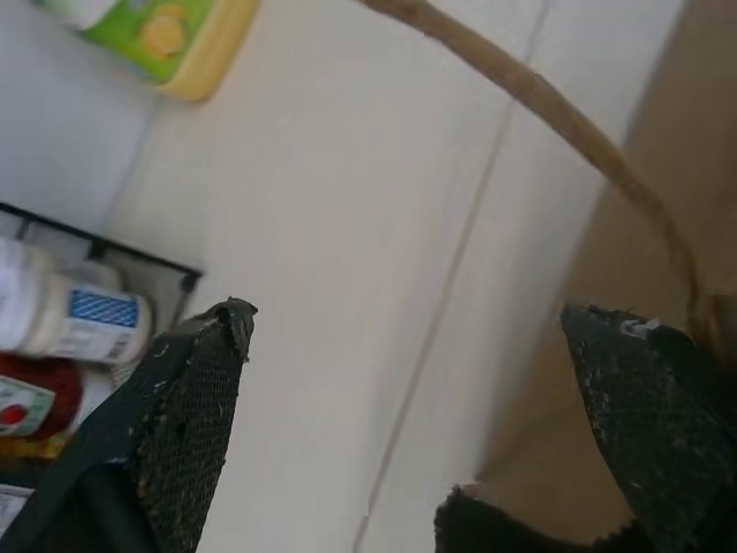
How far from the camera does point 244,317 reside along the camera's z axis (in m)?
0.099

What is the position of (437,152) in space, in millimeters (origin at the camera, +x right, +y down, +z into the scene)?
(41, -73, 264)

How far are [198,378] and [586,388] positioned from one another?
0.073 meters

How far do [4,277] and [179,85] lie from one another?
0.733 feet

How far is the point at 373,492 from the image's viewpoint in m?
0.229

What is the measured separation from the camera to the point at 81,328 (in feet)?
1.065

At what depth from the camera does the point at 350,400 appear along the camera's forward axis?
252mm

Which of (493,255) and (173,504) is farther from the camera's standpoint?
(493,255)

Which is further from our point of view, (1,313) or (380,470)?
(1,313)

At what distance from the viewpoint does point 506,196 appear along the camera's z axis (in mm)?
232

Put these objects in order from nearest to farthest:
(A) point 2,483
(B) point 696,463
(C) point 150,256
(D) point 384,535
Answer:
(B) point 696,463
(D) point 384,535
(A) point 2,483
(C) point 150,256

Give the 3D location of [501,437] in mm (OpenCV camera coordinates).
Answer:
(60, 72, 201)

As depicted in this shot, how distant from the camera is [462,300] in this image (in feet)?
0.757

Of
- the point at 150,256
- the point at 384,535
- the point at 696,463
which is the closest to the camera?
the point at 696,463

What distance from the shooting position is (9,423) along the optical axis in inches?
12.71

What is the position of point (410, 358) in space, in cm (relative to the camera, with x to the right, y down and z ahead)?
(2.3, 4.3, 23.8)

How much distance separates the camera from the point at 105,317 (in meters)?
0.336

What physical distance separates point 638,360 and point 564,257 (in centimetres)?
14.3

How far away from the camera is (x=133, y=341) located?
0.353 metres

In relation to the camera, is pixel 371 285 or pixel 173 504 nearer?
pixel 173 504

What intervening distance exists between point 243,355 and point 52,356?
1.086 feet

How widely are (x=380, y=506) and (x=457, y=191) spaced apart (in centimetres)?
17.0

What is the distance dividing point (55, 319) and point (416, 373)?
257mm
